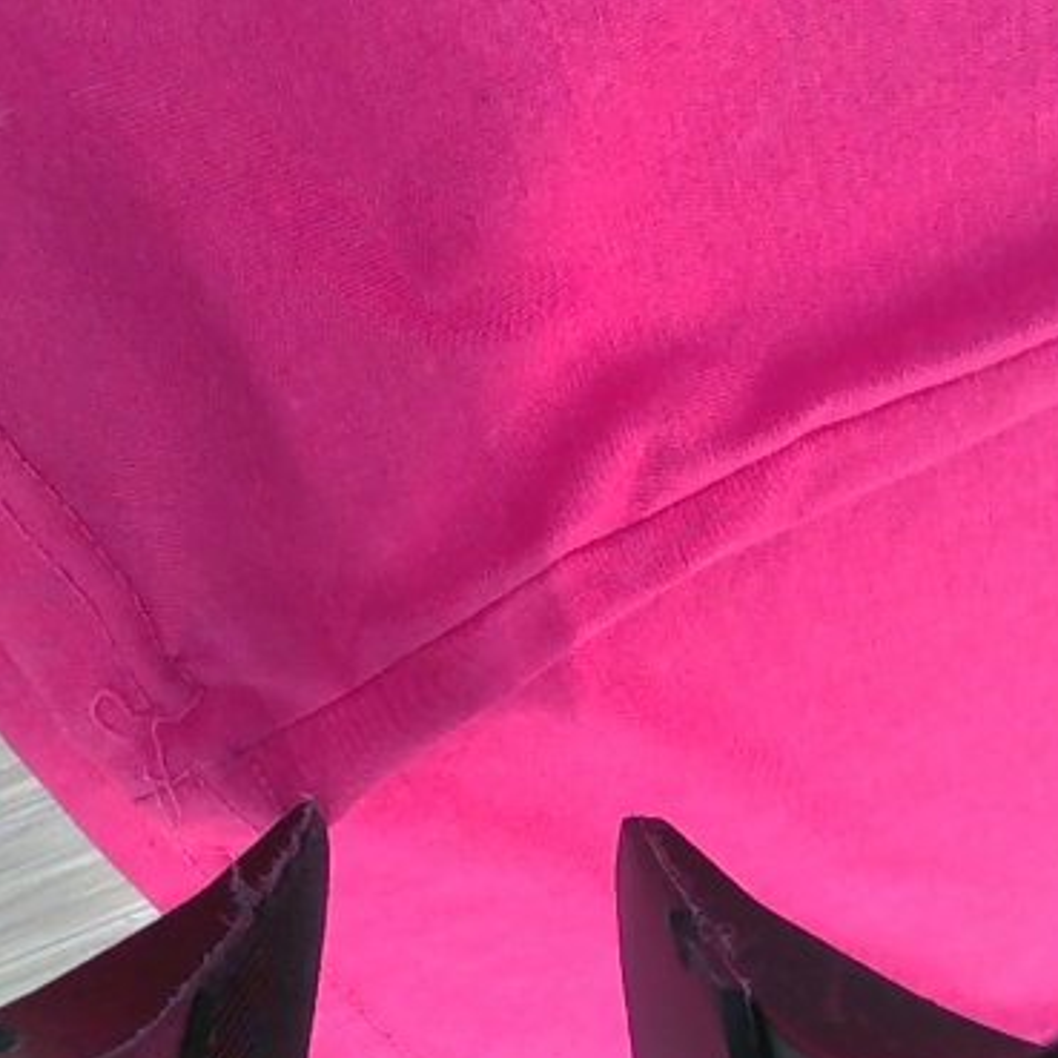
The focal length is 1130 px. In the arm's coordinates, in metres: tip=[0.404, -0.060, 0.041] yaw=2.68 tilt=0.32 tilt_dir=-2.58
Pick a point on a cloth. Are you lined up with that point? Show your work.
Cloth: pixel (830, 434)
Spot straight below the gripper: (453, 725)
Offset right in the image ≈ 0.052 m
Offset up in the image ≈ 0.043 m
Image right, in the arm's axes = (cos(yaw), sin(yaw)) = (cos(2.68), sin(2.68)) = (-0.895, 0.445)
Image up, in the arm's axes = (-sin(yaw), cos(yaw)) = (-0.445, -0.895)
Move = offset right * image right + offset up * image up = 0.052 * (-0.895, 0.445) + 0.043 * (-0.445, -0.895) = (-0.066, -0.015) m
Goal = tip + move = (0.404, -0.060) + (-0.066, -0.015) = (0.338, -0.075) m
Distance to move = sqrt((-0.066)^2 + (-0.015)^2) = 0.068 m
Lined up (within 0.02 m)? 0.068 >= 0.02, so no
